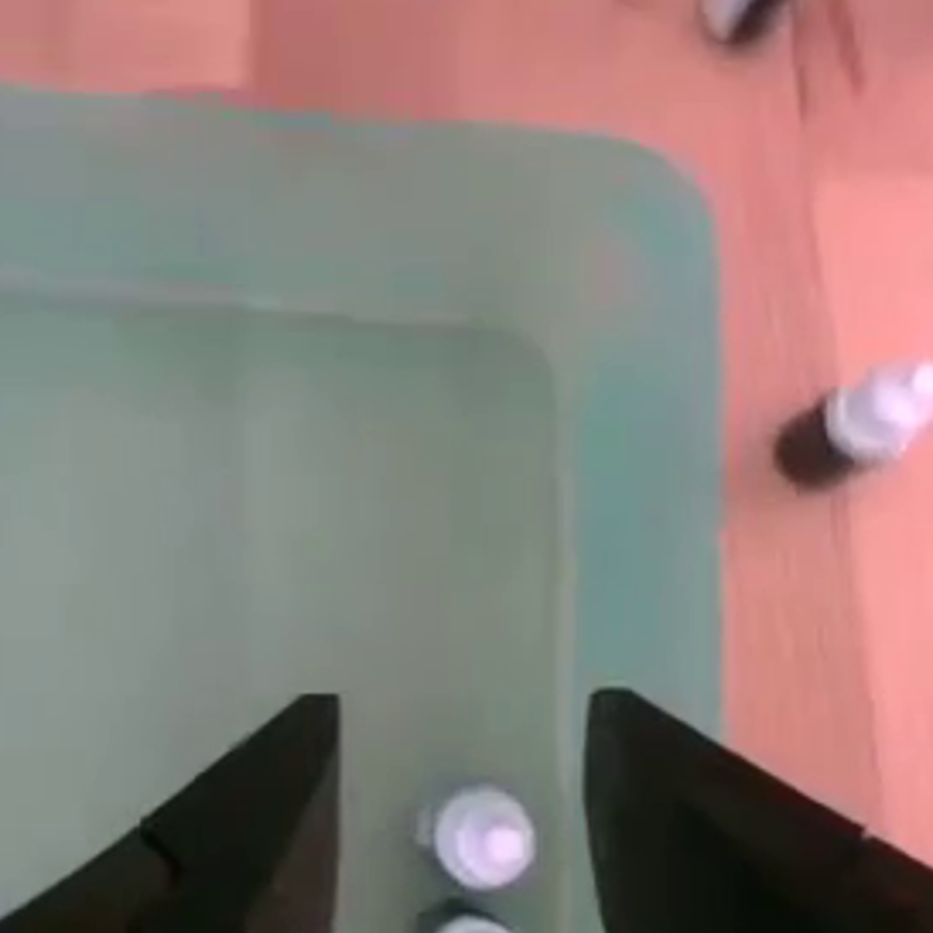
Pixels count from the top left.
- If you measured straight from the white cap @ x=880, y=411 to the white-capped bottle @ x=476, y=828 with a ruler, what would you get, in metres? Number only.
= 0.120
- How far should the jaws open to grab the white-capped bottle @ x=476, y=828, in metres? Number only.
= 0.020
